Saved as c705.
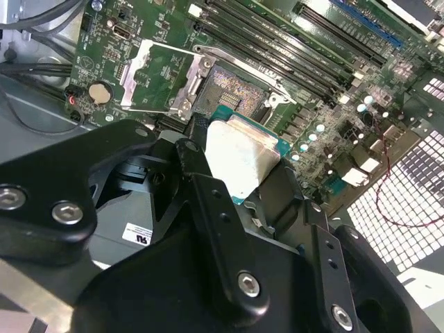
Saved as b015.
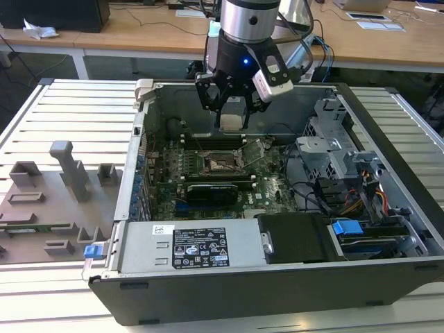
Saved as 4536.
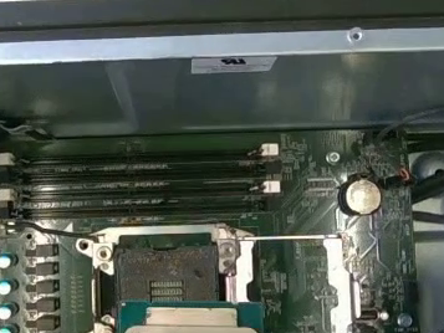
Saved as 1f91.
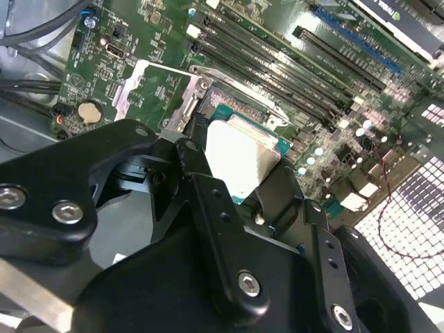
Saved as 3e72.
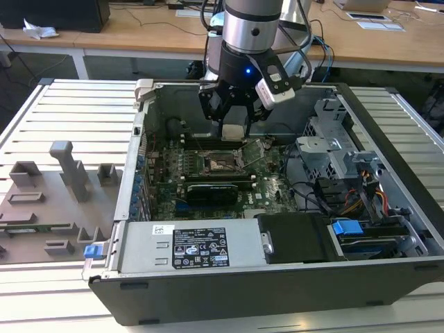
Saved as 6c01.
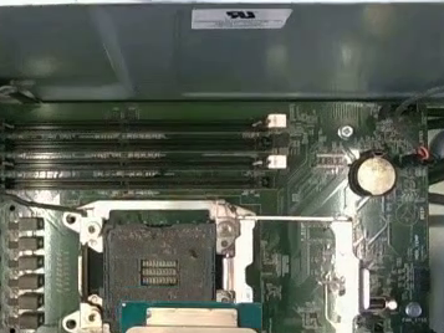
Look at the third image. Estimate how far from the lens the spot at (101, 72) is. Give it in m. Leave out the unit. 0.177
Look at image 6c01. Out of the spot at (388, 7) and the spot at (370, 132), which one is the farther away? spot at (370, 132)
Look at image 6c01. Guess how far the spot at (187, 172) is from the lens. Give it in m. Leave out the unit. 0.262
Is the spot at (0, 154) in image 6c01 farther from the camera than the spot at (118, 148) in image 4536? no
